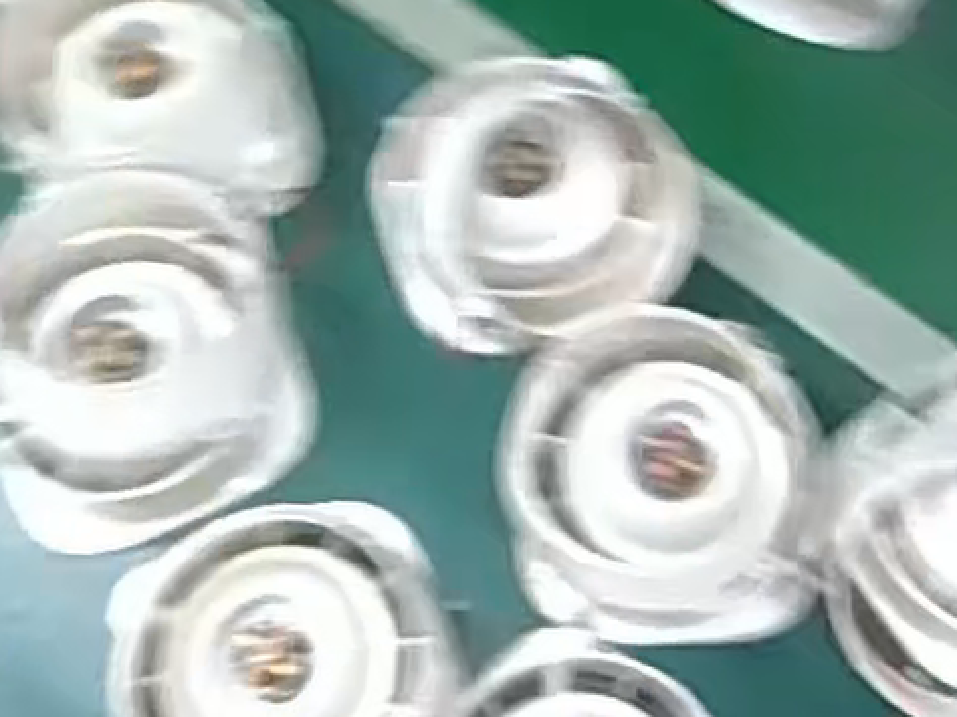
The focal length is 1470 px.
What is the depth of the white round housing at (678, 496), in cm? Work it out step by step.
Edges: (658, 306), (658, 645)
Real span ≈ 15.2 cm
Span in pixels = 645 − 306 = 339 px
Distance from the camera = focal length × real span / span in pixels = 1470 × 15.2 / 339 = 65.9 cm
